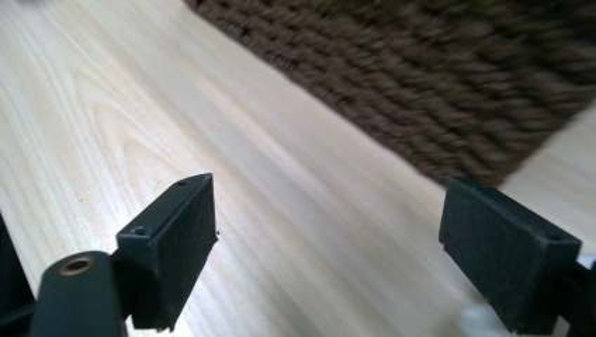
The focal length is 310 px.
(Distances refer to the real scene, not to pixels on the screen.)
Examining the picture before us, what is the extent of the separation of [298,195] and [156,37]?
172mm

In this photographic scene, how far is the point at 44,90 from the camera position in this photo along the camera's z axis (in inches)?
8.03

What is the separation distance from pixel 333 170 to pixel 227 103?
8.0 cm

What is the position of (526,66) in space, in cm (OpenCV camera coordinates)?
(7.7, -3.4, 10.3)

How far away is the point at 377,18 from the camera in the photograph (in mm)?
126

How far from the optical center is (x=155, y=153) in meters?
0.171

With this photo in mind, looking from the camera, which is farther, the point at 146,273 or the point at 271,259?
the point at 271,259

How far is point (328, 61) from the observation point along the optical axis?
0.520 feet

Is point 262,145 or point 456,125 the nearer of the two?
point 456,125

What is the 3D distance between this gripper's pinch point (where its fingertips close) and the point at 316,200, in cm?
3.9

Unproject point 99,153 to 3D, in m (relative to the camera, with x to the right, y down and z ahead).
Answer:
(-0.113, -0.008, 0.173)

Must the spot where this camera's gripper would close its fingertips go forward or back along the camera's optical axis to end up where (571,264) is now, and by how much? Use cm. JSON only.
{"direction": "back", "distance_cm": 5.0}

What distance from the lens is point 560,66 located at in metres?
0.096

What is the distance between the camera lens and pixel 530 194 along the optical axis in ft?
0.476

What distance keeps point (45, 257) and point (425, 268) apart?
174 millimetres

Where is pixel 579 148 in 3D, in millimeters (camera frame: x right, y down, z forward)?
(146, -10, 157)

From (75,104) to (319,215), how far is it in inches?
6.84

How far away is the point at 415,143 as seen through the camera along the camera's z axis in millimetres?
153

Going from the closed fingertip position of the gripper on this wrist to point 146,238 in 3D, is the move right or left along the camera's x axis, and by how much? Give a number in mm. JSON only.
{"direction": "left", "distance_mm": 39}

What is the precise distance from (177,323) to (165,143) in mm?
96

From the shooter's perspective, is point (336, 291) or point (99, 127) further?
point (99, 127)

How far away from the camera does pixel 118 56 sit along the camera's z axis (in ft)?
0.717

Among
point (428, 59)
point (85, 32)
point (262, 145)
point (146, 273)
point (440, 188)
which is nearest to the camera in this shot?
point (146, 273)

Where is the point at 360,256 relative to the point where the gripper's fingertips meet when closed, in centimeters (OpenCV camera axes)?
(1.9, 3.2, 2.3)

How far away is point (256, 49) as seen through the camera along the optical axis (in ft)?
0.674

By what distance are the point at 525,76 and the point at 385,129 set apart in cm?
6.6

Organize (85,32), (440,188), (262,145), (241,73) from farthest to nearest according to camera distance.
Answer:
1. (85,32)
2. (241,73)
3. (262,145)
4. (440,188)
